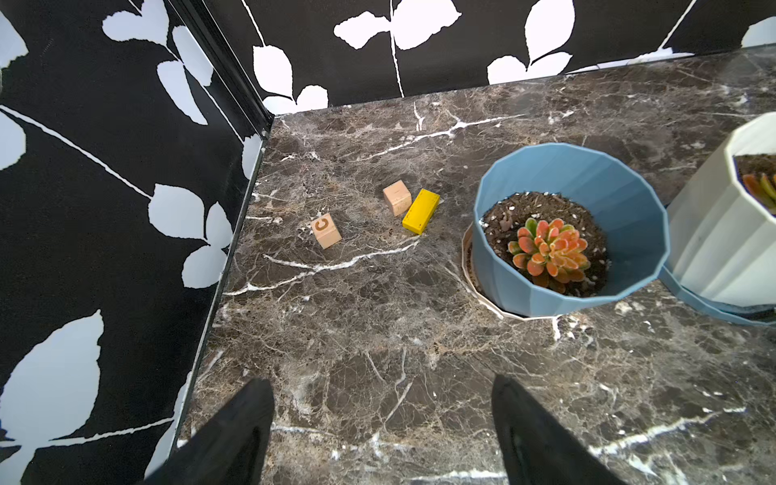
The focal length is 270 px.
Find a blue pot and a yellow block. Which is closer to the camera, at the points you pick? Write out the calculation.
Blue pot: pixel (578, 172), depth ≈ 25.6 cm
Yellow block: pixel (427, 201), depth ≈ 37.7 cm
Depths: 25.6 < 37.7
Closer: blue pot
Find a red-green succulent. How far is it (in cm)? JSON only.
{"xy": [548, 248], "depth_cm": 23.3}
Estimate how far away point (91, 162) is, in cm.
28.8
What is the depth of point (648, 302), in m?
0.29
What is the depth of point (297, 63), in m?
0.49
